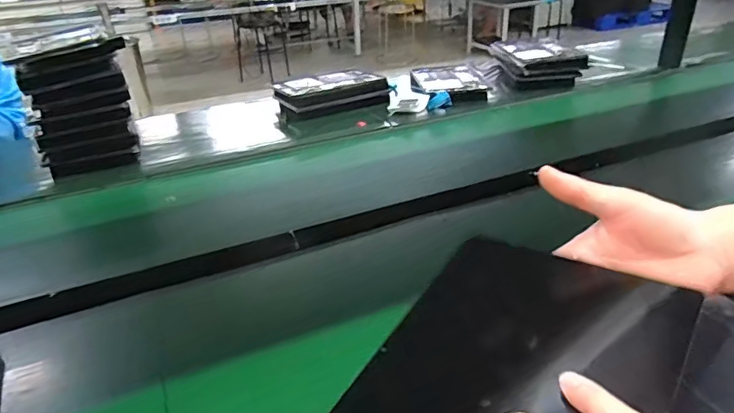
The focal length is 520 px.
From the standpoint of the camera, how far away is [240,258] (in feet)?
2.35

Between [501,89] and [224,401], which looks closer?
[224,401]

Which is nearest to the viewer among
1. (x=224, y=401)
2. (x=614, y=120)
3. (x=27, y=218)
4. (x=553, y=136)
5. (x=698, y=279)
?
(x=698, y=279)

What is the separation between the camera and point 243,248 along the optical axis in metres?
0.73

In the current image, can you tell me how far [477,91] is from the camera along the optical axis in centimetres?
125.3

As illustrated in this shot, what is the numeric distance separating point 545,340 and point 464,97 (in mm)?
802

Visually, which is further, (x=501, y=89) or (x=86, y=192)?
(x=501, y=89)

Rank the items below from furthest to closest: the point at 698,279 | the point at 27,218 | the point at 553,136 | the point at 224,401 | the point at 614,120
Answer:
the point at 614,120 → the point at 553,136 → the point at 27,218 → the point at 224,401 → the point at 698,279

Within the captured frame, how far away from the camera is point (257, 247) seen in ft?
2.41

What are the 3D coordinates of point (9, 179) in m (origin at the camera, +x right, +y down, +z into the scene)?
(-0.864, -0.065, 1.247)

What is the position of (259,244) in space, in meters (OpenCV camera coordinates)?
(-0.153, 0.054, 0.736)

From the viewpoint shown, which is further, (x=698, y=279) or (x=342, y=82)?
(x=342, y=82)

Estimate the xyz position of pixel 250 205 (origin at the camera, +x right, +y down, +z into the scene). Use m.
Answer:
(-0.207, -0.002, 0.917)

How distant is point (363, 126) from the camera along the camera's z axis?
3.639ft

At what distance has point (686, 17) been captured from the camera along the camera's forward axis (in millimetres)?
1335

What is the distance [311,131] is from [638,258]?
89.3 centimetres

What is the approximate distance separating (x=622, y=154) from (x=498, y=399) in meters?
0.75

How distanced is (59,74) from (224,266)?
519mm

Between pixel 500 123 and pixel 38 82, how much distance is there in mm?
955

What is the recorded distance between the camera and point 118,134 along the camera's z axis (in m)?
0.98

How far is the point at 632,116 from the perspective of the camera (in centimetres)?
136.5

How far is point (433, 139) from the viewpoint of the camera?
45.82 inches

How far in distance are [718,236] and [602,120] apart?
108.4 cm
